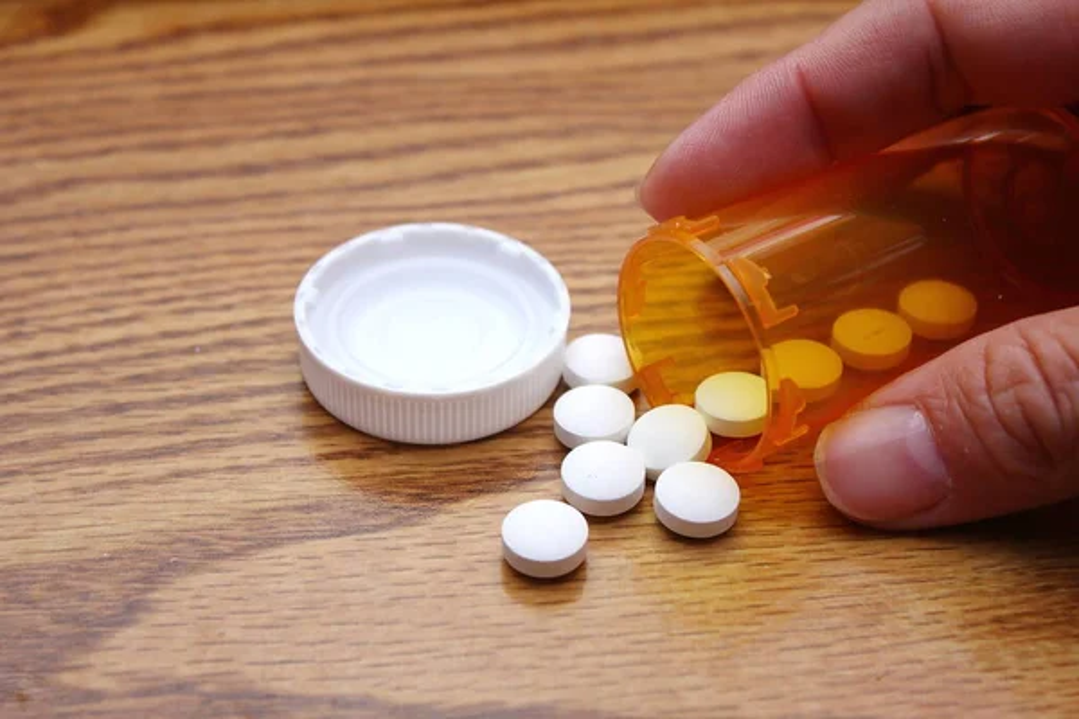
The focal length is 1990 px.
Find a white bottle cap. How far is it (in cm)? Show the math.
Pixel: (432, 331)
Opposite edges: (299, 331), (565, 331)
Size in pixels = 565 − 299 = 266 px
Actual size ≈ 3.3 cm
Distance from the camera = focal length × actual size / size in pixels = 1990 × 3.3 / 266 = 24.7 cm
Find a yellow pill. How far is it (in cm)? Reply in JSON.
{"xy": [937, 310], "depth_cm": 23.5}
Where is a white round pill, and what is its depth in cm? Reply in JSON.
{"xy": [543, 538], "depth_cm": 21.7}
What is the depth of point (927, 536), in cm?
22.2
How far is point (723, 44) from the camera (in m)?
0.312
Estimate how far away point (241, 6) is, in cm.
31.9
